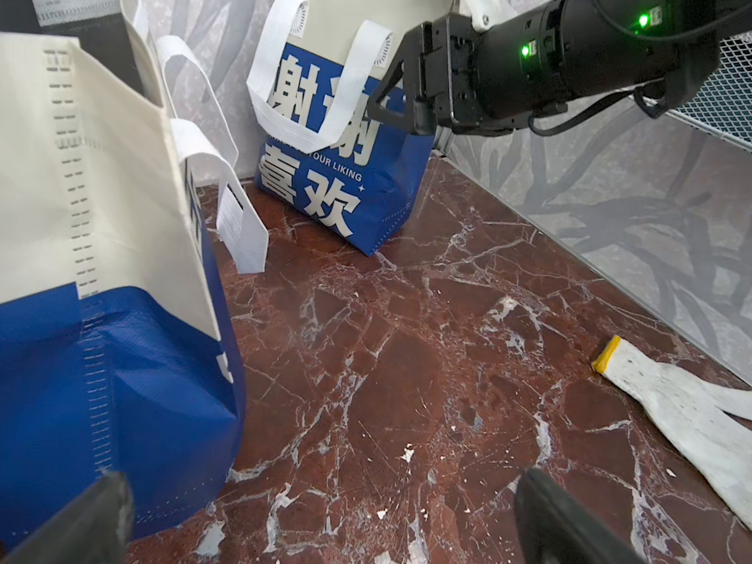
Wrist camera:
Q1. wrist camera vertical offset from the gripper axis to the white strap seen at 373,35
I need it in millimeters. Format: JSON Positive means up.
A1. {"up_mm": 98}

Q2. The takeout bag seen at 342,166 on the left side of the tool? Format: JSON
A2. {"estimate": false}

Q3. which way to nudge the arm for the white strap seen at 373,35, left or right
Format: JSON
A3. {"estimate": "right"}

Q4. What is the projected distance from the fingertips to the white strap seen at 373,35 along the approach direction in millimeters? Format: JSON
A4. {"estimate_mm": 338}

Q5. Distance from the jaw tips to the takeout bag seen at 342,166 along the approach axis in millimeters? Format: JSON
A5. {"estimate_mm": 349}

